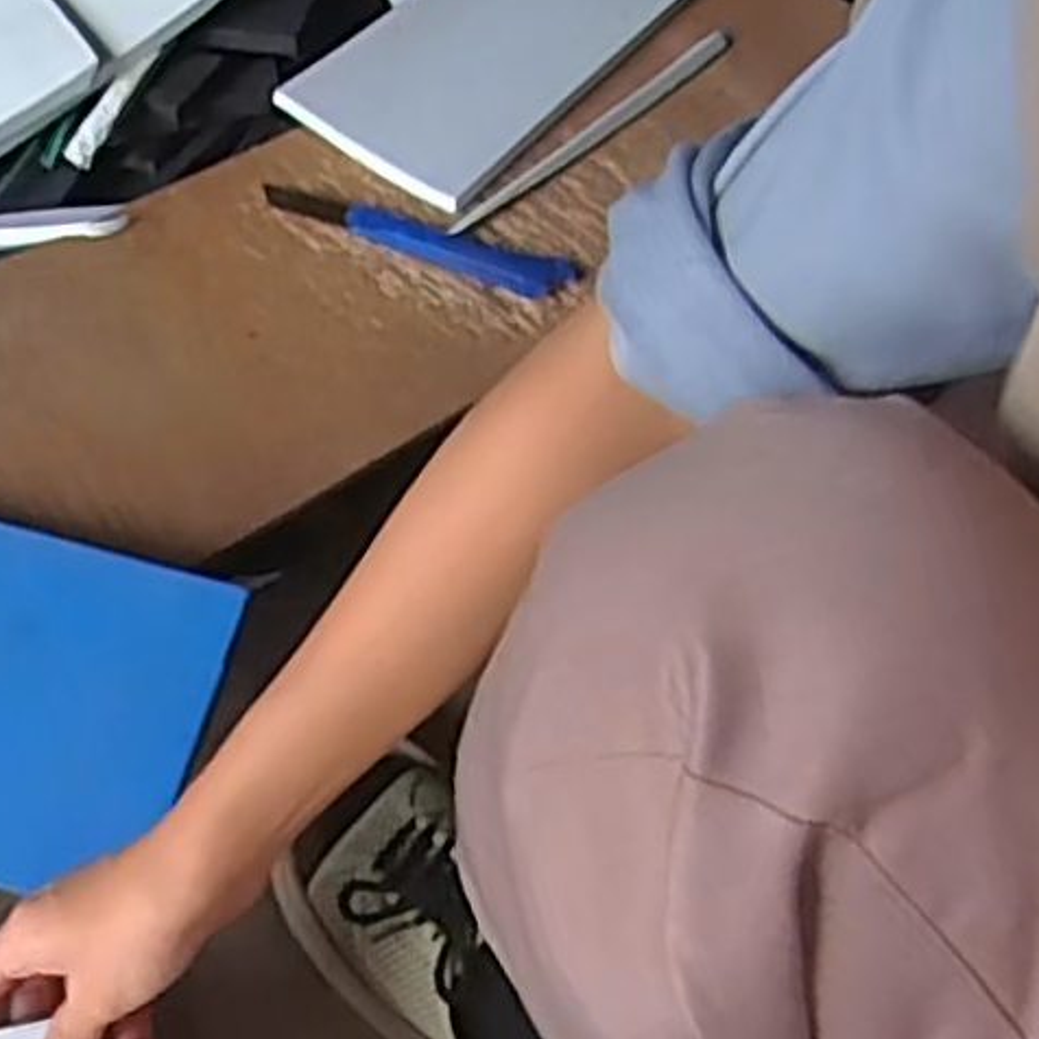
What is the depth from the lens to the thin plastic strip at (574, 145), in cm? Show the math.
Edge pixels: (457, 234), (729, 35)
Actual span across the view: about 21.7 cm
Apparent span = sqrt((729 - 457)^2 + (234 - 35)^2) = 337 px
Focal length: about 1300 px
Distance = focal length * actual span / apparent span = 1300 * 21.7 / 337 = 83.7 cm
